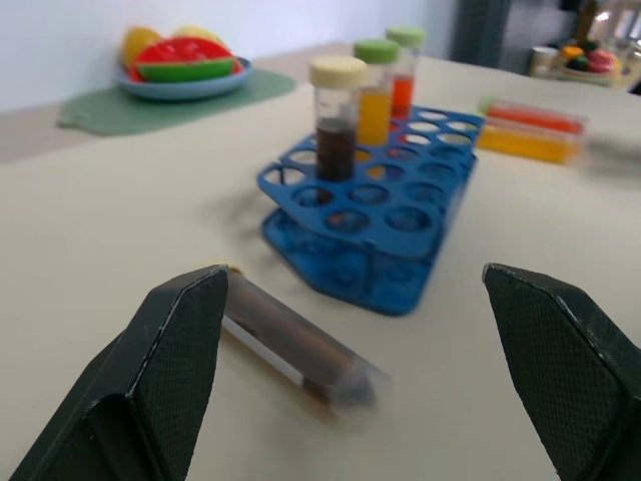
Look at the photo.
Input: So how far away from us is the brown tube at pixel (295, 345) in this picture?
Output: 19 centimeters, roughly.
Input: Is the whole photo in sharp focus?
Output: No, much of the photo is blurry, including the objects in the background.
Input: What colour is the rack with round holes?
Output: Blue
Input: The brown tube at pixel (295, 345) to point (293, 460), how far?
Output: My estimate is 5 centimeters.
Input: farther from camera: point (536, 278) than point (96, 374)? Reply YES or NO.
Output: YES
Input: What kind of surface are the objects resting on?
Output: They are on a smooth, pale tabletop or counter.
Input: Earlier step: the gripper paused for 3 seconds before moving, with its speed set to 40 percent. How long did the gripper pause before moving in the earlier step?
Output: 3 seconds
